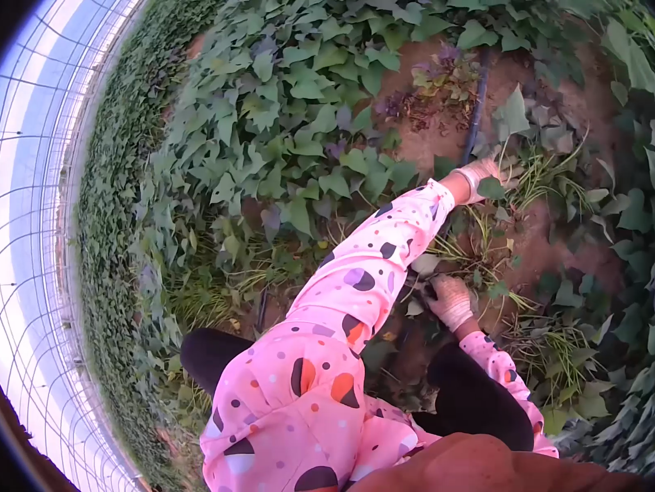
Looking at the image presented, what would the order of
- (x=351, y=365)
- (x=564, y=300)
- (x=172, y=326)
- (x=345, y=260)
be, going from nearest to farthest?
(x=351, y=365) < (x=345, y=260) < (x=564, y=300) < (x=172, y=326)

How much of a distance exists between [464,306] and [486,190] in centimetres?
26.1

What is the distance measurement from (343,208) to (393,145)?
7.97 inches

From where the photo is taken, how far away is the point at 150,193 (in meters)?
0.843

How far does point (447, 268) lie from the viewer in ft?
1.795

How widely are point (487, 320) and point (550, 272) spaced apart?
0.222 meters

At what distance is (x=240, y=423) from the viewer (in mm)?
128

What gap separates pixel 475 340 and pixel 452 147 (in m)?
0.471

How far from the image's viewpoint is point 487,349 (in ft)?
1.302

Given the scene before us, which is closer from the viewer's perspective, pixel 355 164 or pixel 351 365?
pixel 351 365

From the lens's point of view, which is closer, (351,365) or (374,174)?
(351,365)

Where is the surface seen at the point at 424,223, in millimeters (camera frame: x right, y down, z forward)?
(129, -30, 320)

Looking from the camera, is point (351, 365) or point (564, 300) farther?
point (564, 300)

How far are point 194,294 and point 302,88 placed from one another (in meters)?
0.723

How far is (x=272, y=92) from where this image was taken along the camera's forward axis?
0.511m

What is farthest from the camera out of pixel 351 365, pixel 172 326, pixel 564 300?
pixel 172 326

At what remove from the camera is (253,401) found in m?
0.138

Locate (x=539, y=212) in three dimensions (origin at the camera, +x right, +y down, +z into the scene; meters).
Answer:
(0.535, -0.085, 0.466)

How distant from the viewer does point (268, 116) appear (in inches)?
20.31

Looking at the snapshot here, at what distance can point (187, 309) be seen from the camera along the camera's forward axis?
773 millimetres

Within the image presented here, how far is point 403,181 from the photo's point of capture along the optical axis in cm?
44.3

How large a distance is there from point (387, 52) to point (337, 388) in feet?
2.207

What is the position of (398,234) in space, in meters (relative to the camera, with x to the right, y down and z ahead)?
(0.088, -0.014, 0.304)
